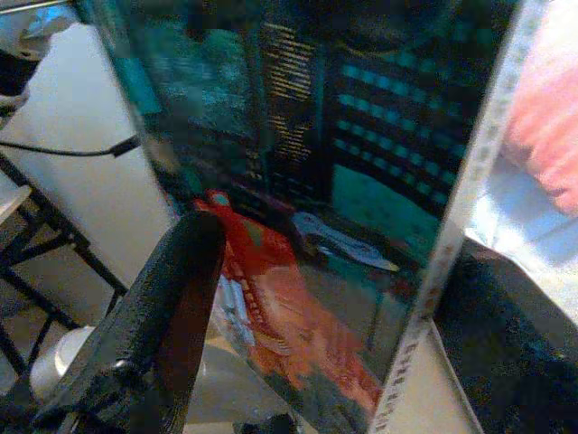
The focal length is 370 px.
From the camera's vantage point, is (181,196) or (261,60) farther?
(181,196)

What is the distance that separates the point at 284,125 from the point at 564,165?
29.7 centimetres

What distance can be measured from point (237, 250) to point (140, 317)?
53 millimetres

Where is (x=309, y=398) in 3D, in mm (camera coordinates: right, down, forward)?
(8, 74, 145)

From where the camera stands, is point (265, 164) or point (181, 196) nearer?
point (265, 164)

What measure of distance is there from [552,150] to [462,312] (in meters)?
0.28

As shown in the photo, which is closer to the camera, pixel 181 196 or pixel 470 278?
pixel 470 278

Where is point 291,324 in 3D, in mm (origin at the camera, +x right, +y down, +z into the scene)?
(1, 38, 124)

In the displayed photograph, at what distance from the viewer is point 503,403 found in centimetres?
6.6

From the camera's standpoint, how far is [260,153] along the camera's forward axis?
0.08 m

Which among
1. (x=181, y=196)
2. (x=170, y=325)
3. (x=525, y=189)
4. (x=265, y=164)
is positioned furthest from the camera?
(x=525, y=189)

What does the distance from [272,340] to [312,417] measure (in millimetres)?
42

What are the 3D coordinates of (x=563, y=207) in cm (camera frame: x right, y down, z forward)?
(21.4, -0.4, 28.2)

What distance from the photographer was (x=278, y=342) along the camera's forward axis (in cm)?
14.0

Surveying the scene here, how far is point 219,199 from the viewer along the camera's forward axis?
10.7cm

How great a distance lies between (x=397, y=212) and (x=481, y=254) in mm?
22

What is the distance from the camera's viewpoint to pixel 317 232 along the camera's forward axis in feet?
0.28

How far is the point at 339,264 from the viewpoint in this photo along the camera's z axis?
3.32 inches

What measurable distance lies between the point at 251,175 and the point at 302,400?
0.11 meters

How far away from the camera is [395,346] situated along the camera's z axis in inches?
3.32

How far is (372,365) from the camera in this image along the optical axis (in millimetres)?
94

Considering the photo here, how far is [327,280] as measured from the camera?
0.09 m

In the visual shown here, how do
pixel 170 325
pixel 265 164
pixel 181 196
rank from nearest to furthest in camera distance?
pixel 170 325 < pixel 265 164 < pixel 181 196
